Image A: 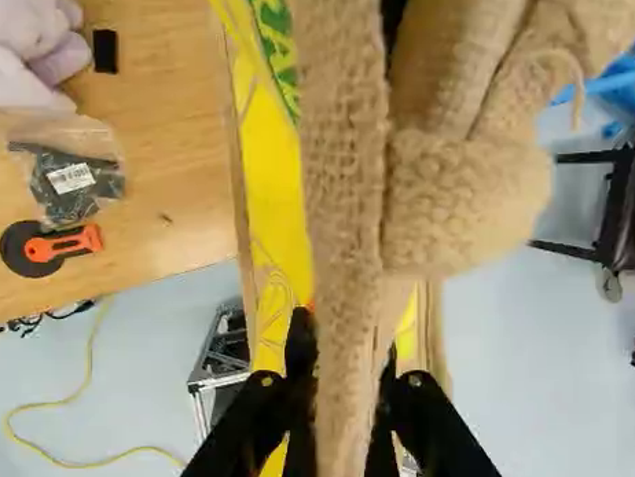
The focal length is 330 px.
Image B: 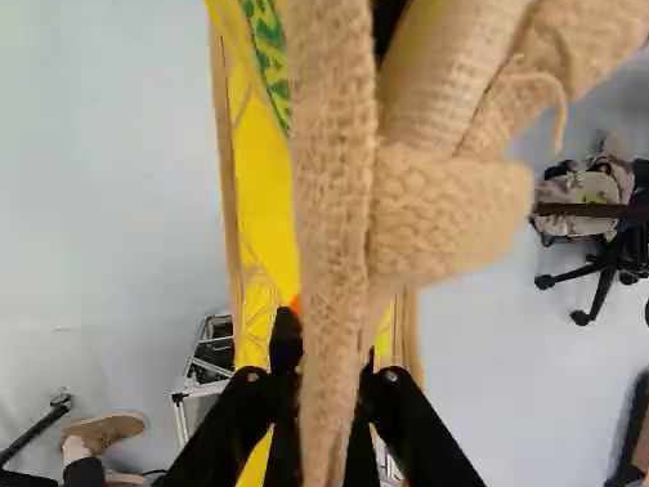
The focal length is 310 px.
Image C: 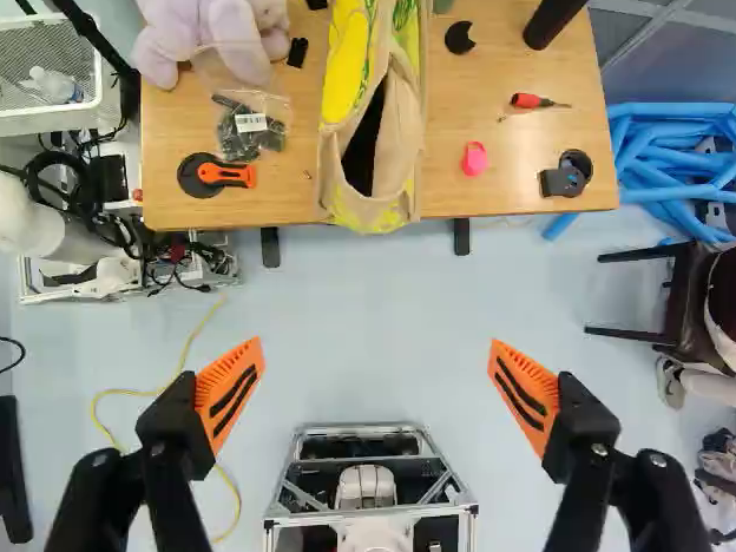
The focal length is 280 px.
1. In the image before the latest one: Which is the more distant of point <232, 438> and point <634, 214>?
Point <634, 214>
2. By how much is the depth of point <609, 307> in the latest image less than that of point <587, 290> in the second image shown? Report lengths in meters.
0.23 m
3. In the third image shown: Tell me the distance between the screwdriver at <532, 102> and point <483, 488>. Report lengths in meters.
Roughly 1.48 m
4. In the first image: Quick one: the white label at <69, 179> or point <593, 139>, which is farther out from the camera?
Point <593, 139>
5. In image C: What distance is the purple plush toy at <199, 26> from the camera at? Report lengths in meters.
Roughly 0.51 m
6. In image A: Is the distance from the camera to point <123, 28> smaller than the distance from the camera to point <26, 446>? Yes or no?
Yes
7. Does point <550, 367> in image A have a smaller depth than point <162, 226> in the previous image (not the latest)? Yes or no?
No
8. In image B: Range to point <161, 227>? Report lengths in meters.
Roughly 1.11 m
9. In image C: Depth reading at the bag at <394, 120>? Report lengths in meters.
Roughly 0.34 m
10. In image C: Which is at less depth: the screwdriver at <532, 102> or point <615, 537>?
The screwdriver at <532, 102>
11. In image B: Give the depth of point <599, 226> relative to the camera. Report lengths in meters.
Roughly 1.20 m
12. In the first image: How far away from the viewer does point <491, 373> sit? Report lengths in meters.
Roughly 1.53 m
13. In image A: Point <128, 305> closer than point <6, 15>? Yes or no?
No
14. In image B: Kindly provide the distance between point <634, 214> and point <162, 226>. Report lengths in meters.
Roughly 1.64 m
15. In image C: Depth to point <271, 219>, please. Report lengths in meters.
Roughly 0.57 m
